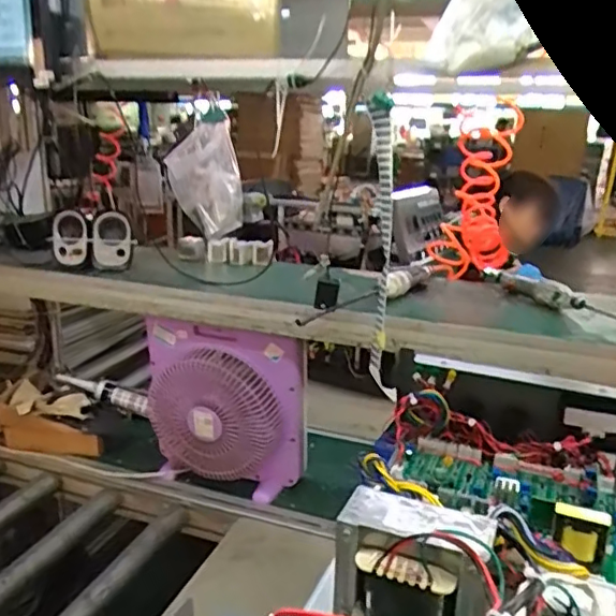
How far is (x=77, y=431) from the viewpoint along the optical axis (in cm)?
129.4

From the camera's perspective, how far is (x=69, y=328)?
1985 millimetres

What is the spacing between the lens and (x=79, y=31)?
107.7cm

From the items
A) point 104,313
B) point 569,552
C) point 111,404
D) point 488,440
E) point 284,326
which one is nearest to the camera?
point 569,552

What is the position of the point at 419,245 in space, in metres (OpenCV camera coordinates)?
(0.285, -0.161, 1.591)

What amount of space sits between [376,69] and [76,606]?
911 millimetres

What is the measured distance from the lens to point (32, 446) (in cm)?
132.8

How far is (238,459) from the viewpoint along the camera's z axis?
1.172 metres

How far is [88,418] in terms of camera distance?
4.326 ft

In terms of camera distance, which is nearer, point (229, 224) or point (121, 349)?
point (229, 224)

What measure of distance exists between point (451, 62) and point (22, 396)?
3.591ft

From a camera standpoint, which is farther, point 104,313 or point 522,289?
point 104,313

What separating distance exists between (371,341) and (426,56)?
43.8 centimetres

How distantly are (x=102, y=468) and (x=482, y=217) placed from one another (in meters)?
0.969

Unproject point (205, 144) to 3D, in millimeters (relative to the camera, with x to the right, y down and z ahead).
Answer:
(-234, -373, 1415)

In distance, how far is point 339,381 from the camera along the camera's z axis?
5.586 ft

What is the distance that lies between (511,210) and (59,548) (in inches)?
61.56

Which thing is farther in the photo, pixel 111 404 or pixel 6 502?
pixel 111 404

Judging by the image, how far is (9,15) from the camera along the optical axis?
102.9 centimetres

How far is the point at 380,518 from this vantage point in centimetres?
48.6

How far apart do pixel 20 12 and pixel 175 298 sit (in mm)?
556

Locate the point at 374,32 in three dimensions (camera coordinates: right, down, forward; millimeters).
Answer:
(88, -366, 826)

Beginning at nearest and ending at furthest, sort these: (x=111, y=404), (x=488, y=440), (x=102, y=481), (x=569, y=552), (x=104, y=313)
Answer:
1. (x=569, y=552)
2. (x=488, y=440)
3. (x=102, y=481)
4. (x=111, y=404)
5. (x=104, y=313)
